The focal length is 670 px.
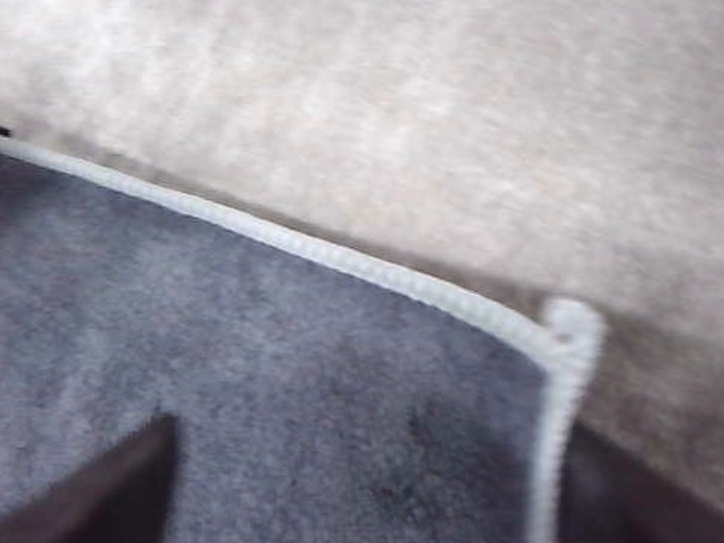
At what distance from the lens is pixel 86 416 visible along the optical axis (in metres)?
0.200

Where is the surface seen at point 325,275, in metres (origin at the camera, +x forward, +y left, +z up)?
(0.172, 0.009, -0.001)

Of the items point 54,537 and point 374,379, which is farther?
point 374,379

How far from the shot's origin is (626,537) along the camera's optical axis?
3.63 inches

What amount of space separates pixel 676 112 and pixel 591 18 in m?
0.033

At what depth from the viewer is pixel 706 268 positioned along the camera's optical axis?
5.01 inches

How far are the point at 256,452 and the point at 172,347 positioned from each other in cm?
4.4

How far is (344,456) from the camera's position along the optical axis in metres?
0.153

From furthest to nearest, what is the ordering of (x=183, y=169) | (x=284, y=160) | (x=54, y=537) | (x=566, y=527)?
(x=183, y=169), (x=284, y=160), (x=566, y=527), (x=54, y=537)

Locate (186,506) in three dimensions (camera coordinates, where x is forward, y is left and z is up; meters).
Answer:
(0.171, 0.044, -0.059)

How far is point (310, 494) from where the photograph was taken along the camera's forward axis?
0.155 metres

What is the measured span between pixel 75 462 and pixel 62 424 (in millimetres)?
14

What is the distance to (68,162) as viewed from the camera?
229 millimetres

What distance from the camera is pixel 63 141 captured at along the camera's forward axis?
252 millimetres

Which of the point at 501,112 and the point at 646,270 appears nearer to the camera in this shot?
the point at 646,270

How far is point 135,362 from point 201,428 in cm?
3.4

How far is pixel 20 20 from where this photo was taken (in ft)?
0.985

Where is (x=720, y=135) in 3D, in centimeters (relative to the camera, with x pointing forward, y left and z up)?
(13.4, -7.0, 2.7)

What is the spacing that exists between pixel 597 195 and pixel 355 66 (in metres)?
0.081

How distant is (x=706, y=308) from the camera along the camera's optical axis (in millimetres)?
125

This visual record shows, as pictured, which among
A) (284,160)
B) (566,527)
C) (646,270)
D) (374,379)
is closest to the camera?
(566,527)

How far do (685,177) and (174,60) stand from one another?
17.0cm

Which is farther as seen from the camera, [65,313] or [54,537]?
[65,313]
